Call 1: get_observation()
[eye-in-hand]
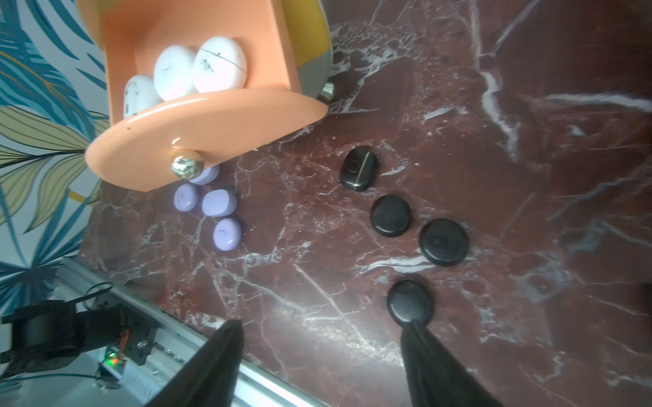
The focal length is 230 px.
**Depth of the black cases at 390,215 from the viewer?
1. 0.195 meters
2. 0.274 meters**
2.

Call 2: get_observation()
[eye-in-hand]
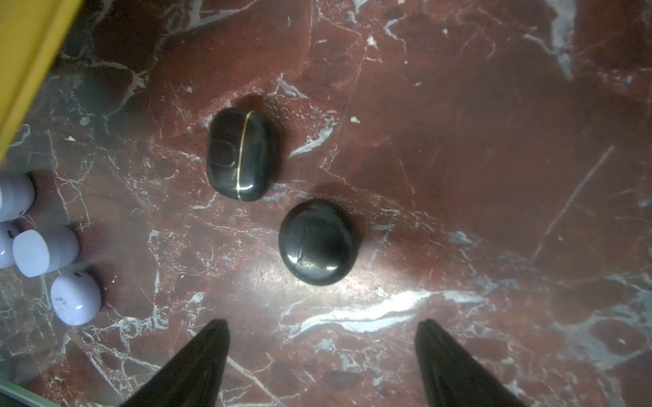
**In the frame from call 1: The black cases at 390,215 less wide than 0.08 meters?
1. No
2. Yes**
2.

